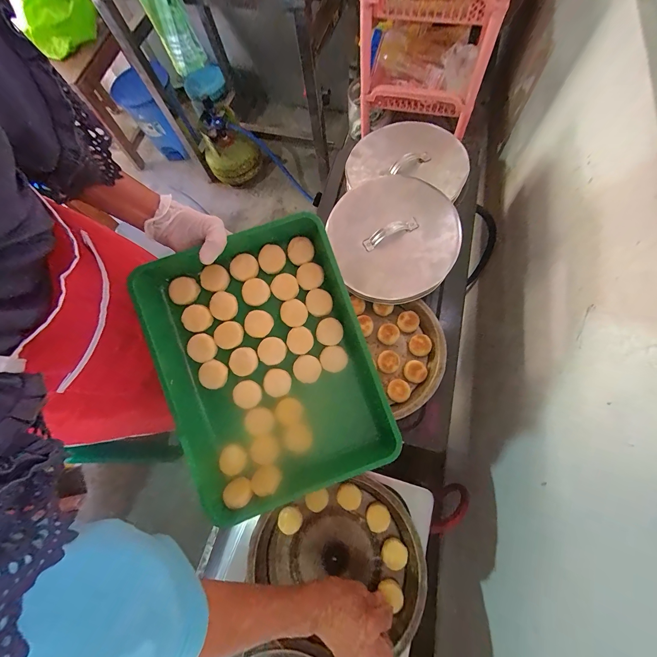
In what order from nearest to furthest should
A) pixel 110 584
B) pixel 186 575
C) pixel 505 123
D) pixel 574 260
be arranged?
pixel 110 584
pixel 186 575
pixel 574 260
pixel 505 123

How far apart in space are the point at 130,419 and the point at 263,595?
1.214 feet

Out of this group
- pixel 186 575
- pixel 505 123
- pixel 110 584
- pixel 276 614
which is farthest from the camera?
pixel 505 123

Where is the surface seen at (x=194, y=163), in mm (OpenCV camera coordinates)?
(-682, -842, 1499)

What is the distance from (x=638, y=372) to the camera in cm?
34.8

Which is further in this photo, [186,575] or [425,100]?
[425,100]

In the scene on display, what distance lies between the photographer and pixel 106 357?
1.385 feet

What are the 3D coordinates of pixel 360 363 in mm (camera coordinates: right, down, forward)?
(45, 50, 422)

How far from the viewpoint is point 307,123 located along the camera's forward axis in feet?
4.701

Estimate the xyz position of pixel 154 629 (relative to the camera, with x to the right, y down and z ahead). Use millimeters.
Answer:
(-143, 246, 241)

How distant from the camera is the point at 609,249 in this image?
1.390ft

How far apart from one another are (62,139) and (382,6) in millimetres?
706

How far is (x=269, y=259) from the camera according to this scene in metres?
0.425

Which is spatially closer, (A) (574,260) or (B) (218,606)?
(B) (218,606)

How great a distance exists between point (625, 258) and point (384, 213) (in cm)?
36.8

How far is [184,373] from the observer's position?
416mm

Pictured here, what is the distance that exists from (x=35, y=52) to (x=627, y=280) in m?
0.631

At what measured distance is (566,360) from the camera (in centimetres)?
48.9

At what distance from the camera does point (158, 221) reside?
0.389 m

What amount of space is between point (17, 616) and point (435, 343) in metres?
0.549

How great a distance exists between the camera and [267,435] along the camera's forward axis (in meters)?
0.426

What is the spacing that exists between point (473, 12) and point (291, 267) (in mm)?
651

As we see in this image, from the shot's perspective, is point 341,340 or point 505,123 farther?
point 505,123
